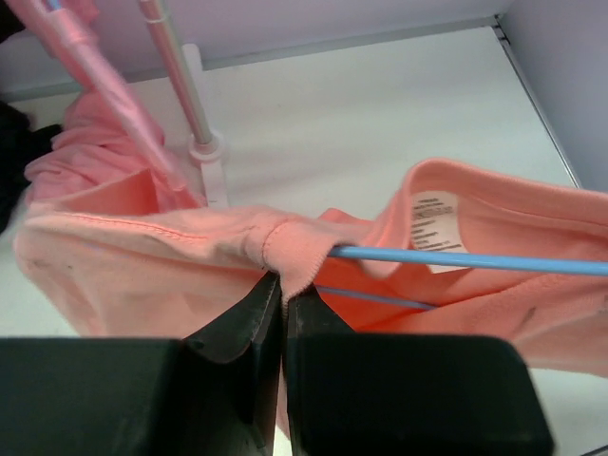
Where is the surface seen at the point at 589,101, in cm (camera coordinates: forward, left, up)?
(60.6, -47.8, 21.9)

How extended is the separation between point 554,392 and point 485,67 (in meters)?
0.550

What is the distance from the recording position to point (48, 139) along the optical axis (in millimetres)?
536

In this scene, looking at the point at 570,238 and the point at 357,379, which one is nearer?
the point at 357,379

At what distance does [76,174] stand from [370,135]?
436mm

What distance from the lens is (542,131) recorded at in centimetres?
64.2

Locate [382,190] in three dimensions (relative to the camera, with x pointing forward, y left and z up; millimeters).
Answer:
(579, -128, 67)

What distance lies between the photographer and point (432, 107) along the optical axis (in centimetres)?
63.5

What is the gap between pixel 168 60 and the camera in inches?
14.57

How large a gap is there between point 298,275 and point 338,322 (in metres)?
0.027

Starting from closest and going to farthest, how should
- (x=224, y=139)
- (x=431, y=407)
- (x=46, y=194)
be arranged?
(x=431, y=407) < (x=46, y=194) < (x=224, y=139)

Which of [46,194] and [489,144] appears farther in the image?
[489,144]

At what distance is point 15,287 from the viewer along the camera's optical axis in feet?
1.597

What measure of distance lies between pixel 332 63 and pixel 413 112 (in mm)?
164

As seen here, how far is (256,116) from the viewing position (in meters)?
0.599

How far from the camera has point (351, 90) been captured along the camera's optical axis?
0.630 meters

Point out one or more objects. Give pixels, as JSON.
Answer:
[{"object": "hanger", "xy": [456, 259]}]

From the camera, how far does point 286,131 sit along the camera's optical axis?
59.5 cm
